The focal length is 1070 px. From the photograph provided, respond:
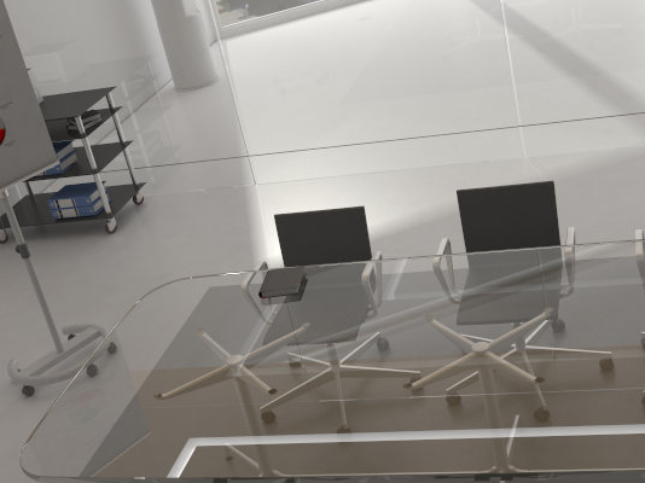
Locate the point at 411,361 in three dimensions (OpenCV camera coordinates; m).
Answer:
(0.30, 0.41, 3.62)

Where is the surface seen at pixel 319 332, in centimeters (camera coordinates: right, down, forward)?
(-1, 33, 393)

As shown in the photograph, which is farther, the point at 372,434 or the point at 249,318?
the point at 249,318

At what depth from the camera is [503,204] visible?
4.58m

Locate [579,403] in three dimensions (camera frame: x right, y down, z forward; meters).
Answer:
(0.77, 0.49, 3.20)

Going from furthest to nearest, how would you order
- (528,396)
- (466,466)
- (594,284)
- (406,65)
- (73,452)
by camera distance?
(406,65) > (594,284) > (73,452) > (528,396) > (466,466)

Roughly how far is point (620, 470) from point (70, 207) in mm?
5084

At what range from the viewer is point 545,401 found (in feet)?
10.7

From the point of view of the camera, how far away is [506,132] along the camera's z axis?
269 inches

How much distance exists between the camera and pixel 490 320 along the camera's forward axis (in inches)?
147

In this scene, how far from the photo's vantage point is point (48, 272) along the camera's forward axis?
6.88 metres

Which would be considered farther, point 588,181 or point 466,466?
point 588,181

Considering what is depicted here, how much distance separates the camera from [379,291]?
162 inches

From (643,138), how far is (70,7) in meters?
3.86

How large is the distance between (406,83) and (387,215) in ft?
3.04

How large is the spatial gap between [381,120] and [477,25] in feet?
2.99

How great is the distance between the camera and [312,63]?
6.97 m

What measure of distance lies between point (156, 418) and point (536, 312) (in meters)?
1.36

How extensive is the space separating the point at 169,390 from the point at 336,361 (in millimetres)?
598

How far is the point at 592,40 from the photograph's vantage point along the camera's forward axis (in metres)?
6.43

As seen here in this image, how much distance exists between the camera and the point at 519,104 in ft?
22.1

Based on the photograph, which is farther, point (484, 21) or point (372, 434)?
point (484, 21)

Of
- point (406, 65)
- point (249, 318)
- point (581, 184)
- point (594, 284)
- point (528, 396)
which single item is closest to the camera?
point (528, 396)
